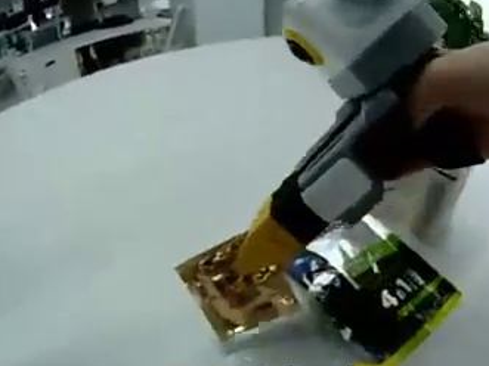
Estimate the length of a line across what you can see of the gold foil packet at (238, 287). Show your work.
Actual size: about 5.9 cm
Edges: (215, 246), (258, 323)
Apparent size = sqrt((258 - 215)^2 + (323 - 246)^2) = 88 px
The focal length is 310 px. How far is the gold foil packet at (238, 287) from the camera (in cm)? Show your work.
Distance from the camera = focal length * actual size / apparent size = 310 * 5.9 / 88 = 20.8 cm
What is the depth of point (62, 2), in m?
2.71
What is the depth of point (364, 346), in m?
0.21
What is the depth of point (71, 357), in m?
0.20
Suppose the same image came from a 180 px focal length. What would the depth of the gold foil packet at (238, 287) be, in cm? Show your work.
Distance from the camera = focal length * actual size / apparent size = 180 * 5.9 / 88 = 12.1 cm
